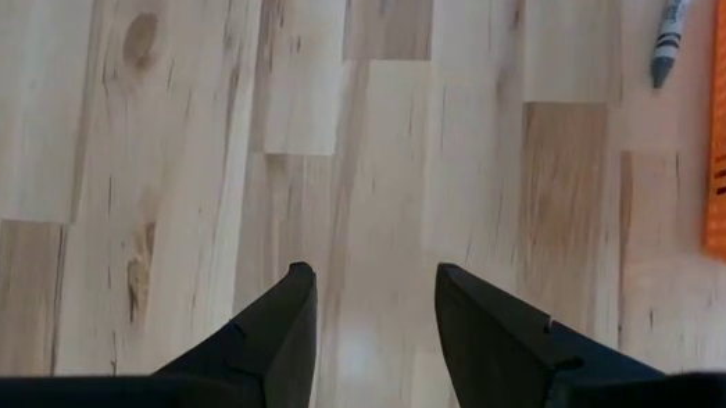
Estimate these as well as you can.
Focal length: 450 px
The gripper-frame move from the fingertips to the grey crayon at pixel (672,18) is 6 inches right, 3 inches up and 5 inches forward.
